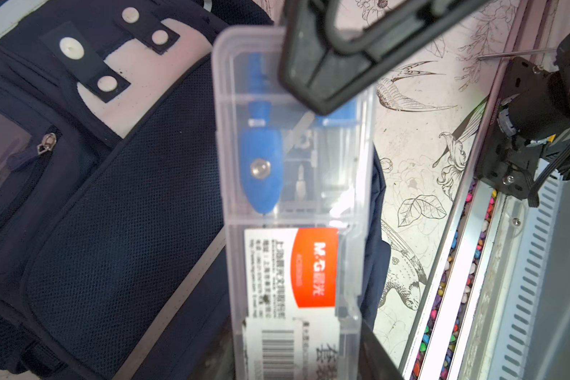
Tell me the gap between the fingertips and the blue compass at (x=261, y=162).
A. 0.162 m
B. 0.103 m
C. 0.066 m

C

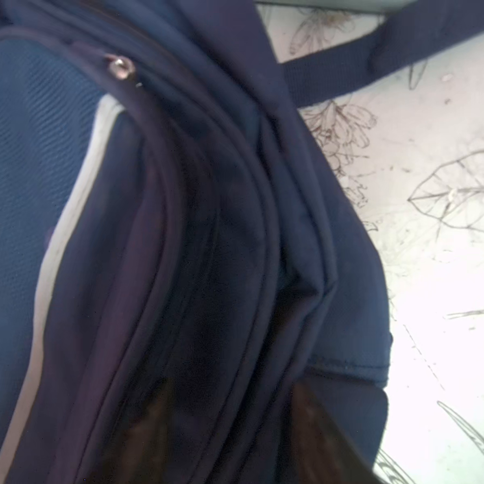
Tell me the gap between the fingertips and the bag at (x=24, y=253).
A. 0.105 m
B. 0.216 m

A

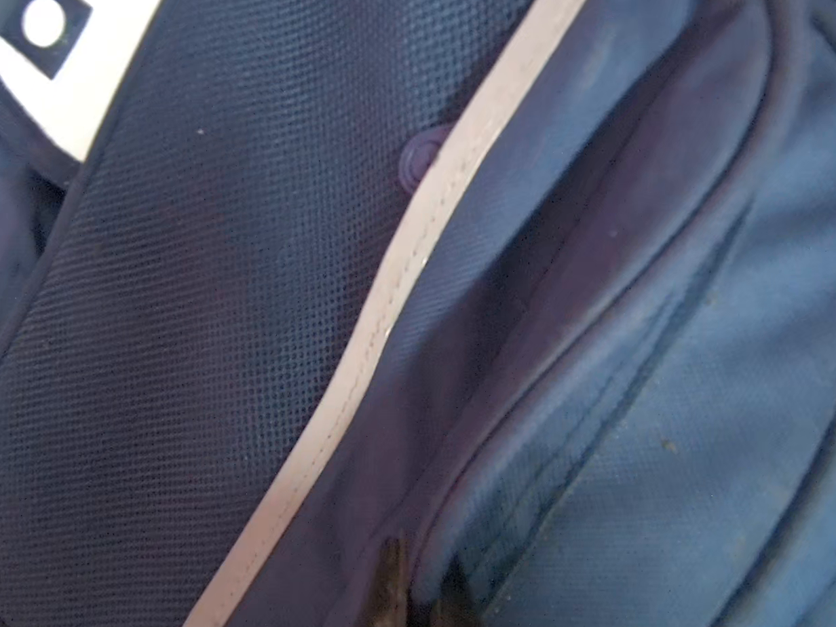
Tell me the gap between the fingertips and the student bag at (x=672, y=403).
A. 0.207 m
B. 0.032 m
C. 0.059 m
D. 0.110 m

C

